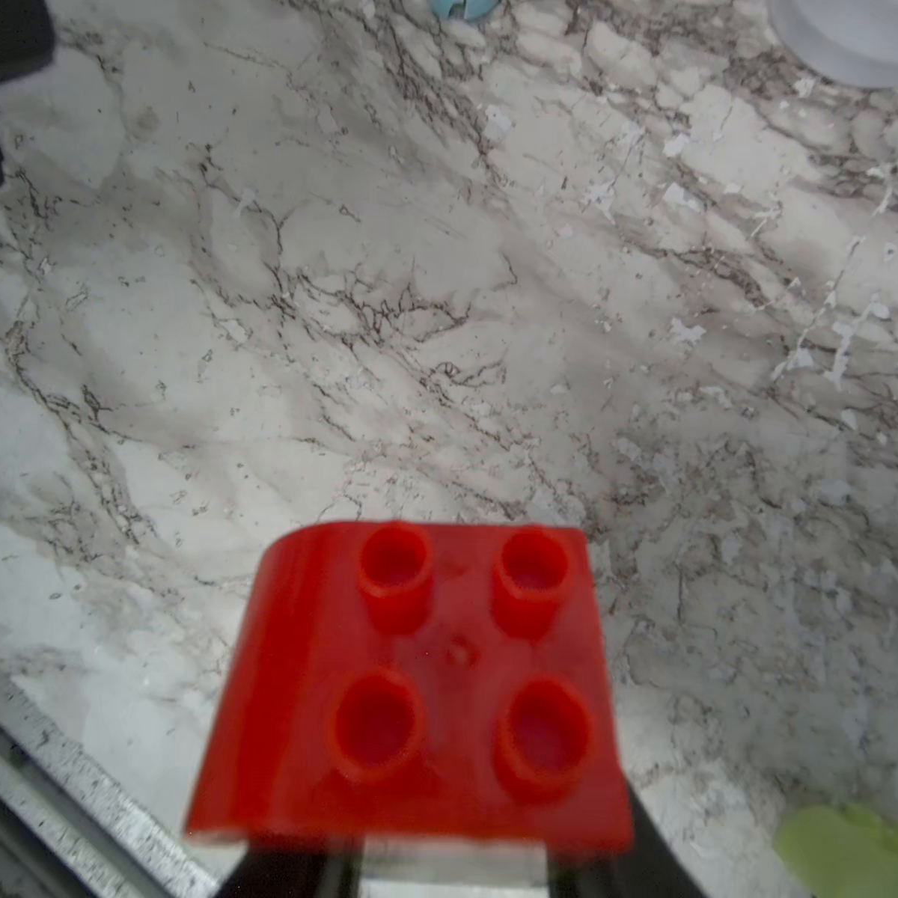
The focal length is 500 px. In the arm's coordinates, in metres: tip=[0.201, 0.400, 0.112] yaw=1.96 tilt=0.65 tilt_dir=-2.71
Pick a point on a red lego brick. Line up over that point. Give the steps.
Red lego brick: pixel (413, 693)
Going straight down, the gripper lands at: (445, 733)
Offset right in the picture ≈ -0.003 m
Offset up in the picture ≈ 0.017 m
Picture right, in the arm's axes = (cos(yaw), sin(yaw)) = (cos(1.96), sin(1.96)) = (-0.379, 0.925)
Picture up, in the arm's axes = (-sin(yaw), cos(yaw)) = (-0.925, -0.379)
Move = offset right * picture right + offset up * picture up = -0.003 * (-0.379, 0.925) + 0.017 * (-0.925, -0.379) = (-0.015, -0.009) m
Target = tip + move = (0.201, 0.400) + (-0.015, -0.009) = (0.186, 0.391) m
Length of the move = sqrt((-0.015)^2 + (-0.009)^2) = 0.017 m
Lined up to begin with (within 0.02 m)? 0.017 < 0.02, so yes
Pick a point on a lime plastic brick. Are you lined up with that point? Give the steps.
Lime plastic brick: pixel (869, 852)
Going straight down, the gripper lands at: (445, 733)
Offset right in the picture ≈ 0.131 m
Offset up in the picture ≈ -0.055 m
Picture right, in the arm's axes = (cos(yaw), sin(yaw)) = (cos(1.96), sin(1.96)) = (-0.379, 0.925)
Picture up, in the arm's axes = (-sin(yaw), cos(yaw)) = (-0.925, -0.379)
Move = offset right * picture right + offset up * picture up = 0.131 * (-0.379, 0.925) + (-0.055) * (-0.925, -0.379) = (0.001, 0.142) m
Target = tip + move = (0.201, 0.400) + (0.001, 0.142) = (0.202, 0.542) m
Length of the move = sqrt(0.001^2 + 0.142^2) = 0.142 m
Lined up (within 0.02 m)? 0.142 >= 0.02, so no
